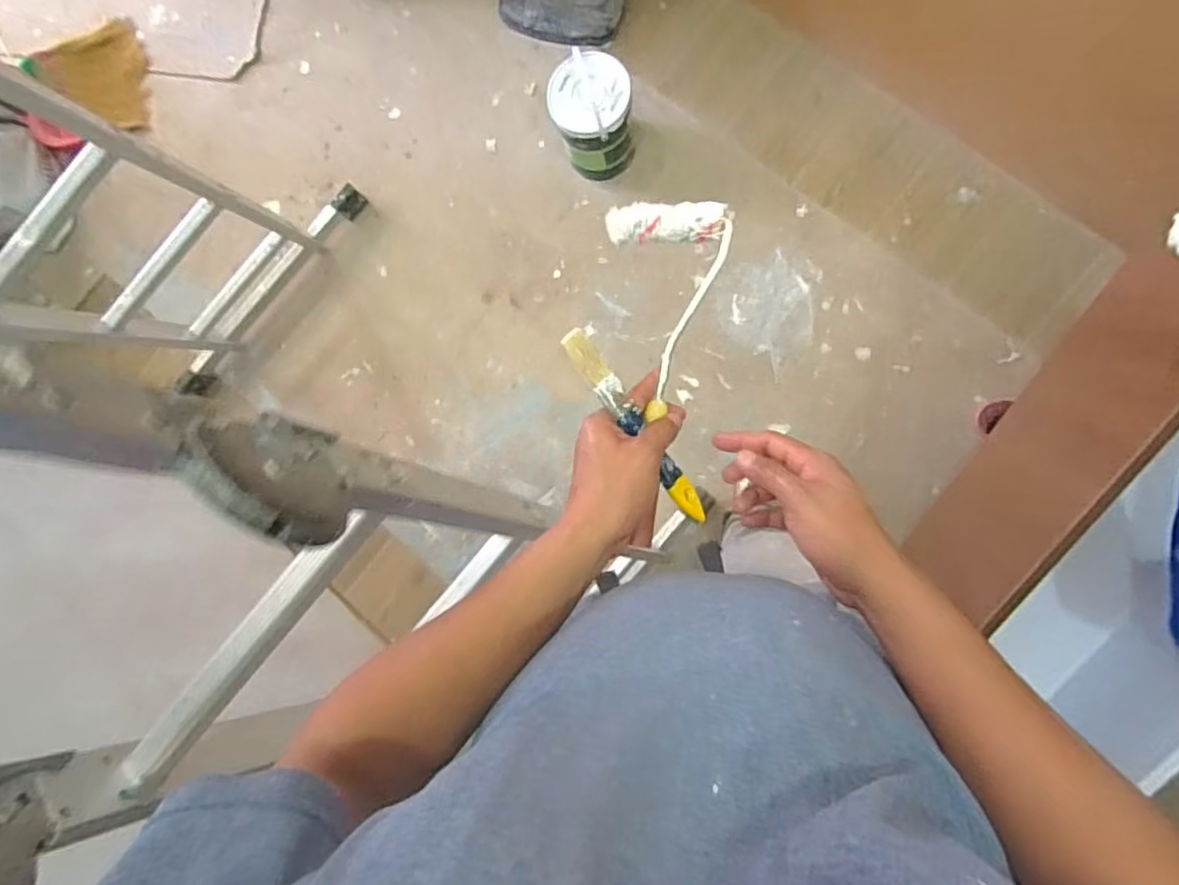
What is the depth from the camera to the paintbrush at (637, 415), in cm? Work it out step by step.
Edges: (569, 331), (706, 519)
Actual size parallel to the image plane ≈ 18.4 cm
Size in the image = sqrt((706 - 569)^2 + (519 - 331)^2) = 233 px
Focal length ≈ 630 px
Depth = focal length * actual size / size in the image = 630 * 18.4 / 233 = 49.8 cm
